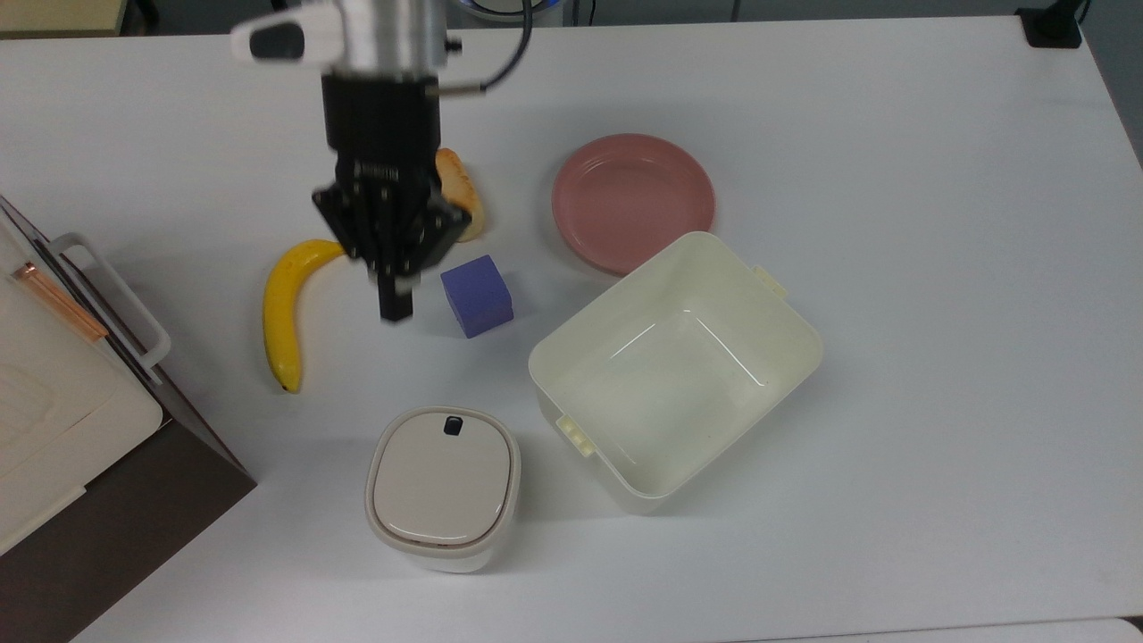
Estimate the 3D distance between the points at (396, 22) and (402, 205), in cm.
11.7
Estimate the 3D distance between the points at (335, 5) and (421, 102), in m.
0.074
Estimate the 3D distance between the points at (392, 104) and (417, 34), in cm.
4.5
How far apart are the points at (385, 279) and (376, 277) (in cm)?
1.3
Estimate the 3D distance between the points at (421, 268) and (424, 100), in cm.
11.2
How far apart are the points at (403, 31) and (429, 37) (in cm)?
1.9
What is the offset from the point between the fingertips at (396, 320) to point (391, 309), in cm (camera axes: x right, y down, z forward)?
0.0, -0.8, -1.6
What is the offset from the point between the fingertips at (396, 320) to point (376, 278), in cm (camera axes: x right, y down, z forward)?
-1.2, -3.0, -1.3
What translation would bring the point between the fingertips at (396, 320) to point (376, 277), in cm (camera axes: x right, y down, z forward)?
-1.2, -3.1, -1.3
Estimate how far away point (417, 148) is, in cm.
51.3
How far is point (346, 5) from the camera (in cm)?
46.4
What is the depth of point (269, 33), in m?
0.466
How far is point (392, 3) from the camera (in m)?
0.466
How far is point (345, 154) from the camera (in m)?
0.510
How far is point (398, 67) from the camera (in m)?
0.493
